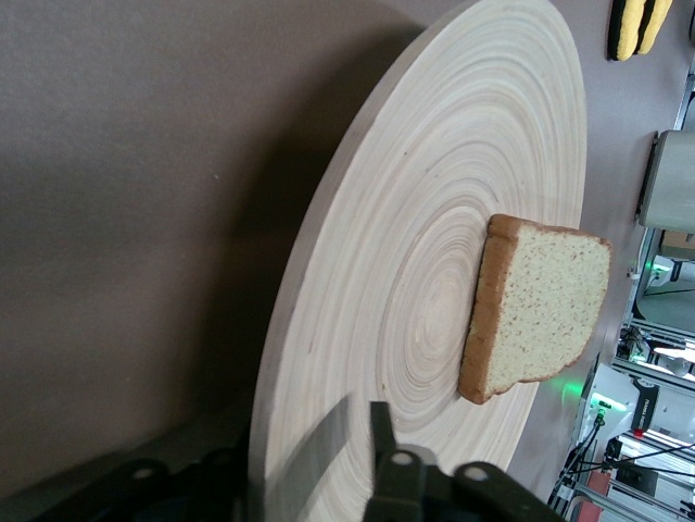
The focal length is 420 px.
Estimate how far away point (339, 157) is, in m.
0.105
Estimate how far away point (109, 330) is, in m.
0.104
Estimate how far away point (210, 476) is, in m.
0.108
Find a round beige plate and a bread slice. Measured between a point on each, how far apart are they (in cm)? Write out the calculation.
Round beige plate: at (469, 133), depth ~ 18.8 cm
Bread slice: at (544, 274), depth ~ 26.8 cm
Offset across the image ~ 9.6 cm
Depth offset = 26.8 - 18.8 = 8.0 cm
Distance = sqrt(offset across the image**2 + depth offset**2) = sqrt(9.6**2 + 8.0**2) = 12.5 cm
